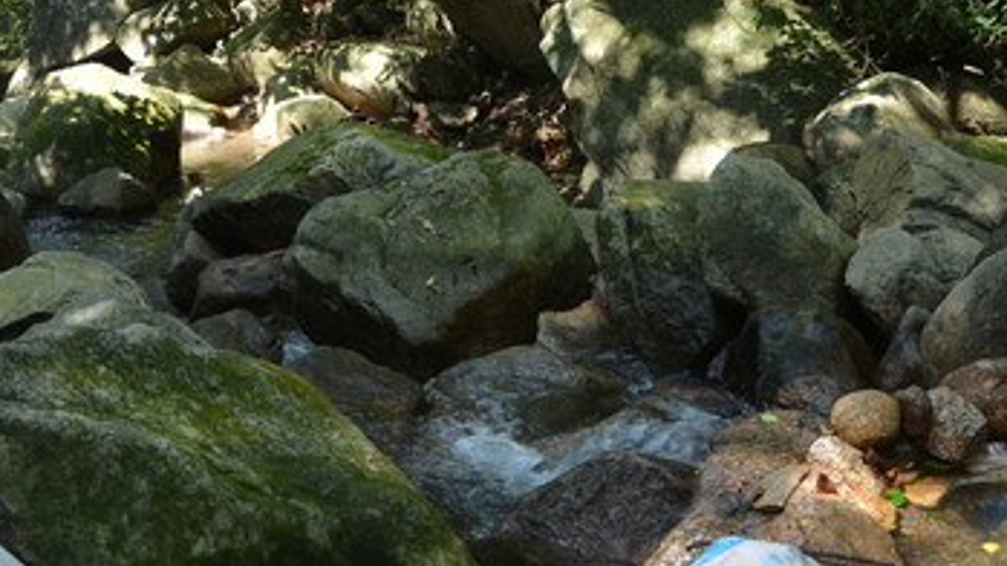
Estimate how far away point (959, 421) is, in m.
4.61
